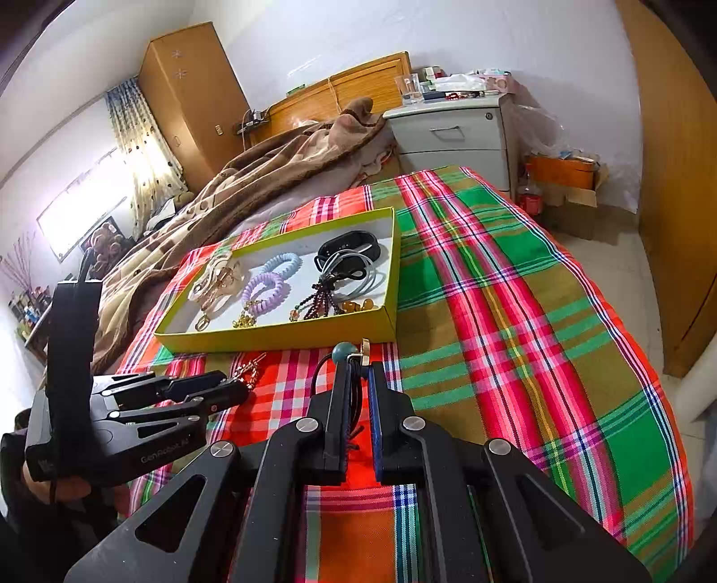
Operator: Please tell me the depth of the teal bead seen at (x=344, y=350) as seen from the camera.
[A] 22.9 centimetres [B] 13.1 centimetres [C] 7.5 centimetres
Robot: [B] 13.1 centimetres
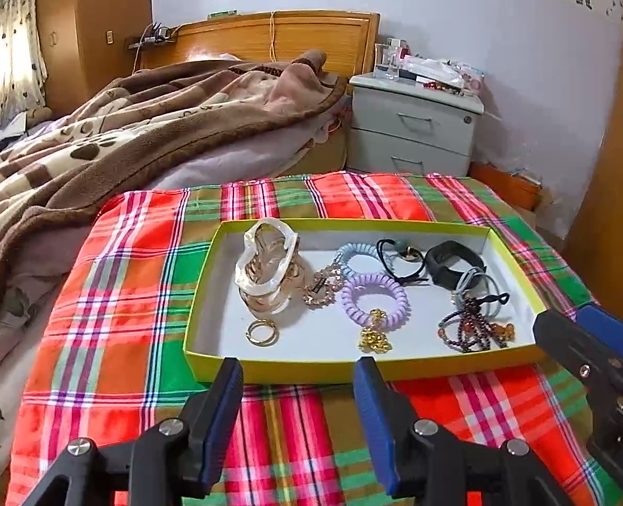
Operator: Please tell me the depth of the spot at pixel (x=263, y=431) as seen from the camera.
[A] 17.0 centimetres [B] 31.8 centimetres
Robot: [A] 17.0 centimetres
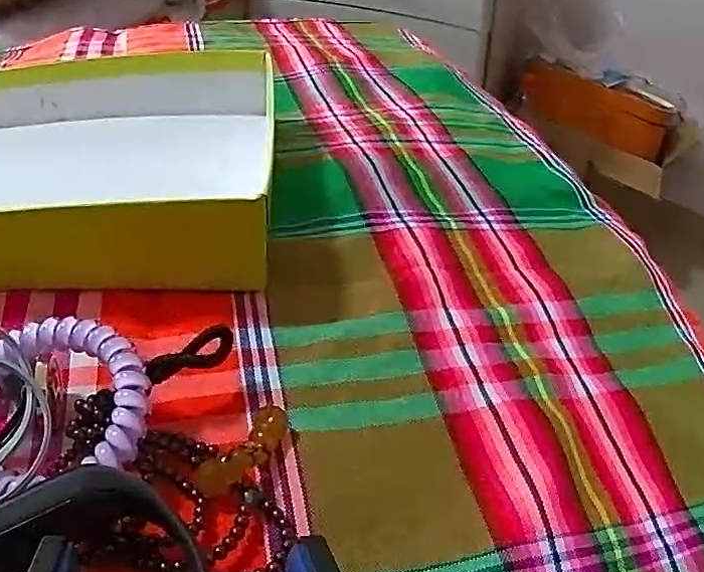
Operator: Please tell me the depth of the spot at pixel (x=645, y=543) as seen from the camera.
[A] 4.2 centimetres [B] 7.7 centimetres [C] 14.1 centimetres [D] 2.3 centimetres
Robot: [C] 14.1 centimetres
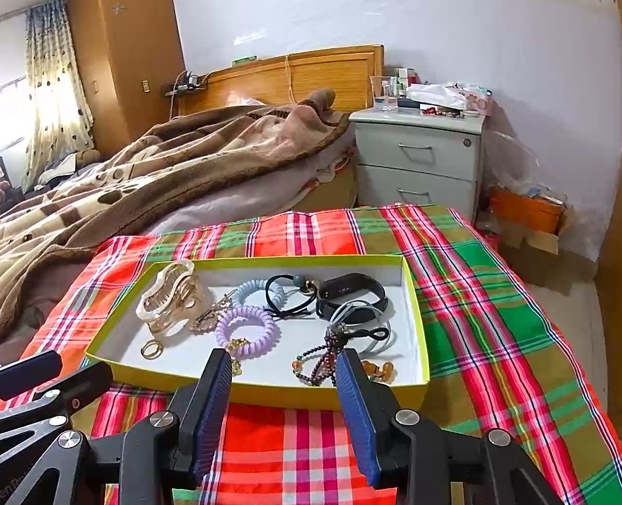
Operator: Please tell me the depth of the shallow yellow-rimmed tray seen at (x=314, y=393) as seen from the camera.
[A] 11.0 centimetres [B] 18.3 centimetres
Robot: [B] 18.3 centimetres
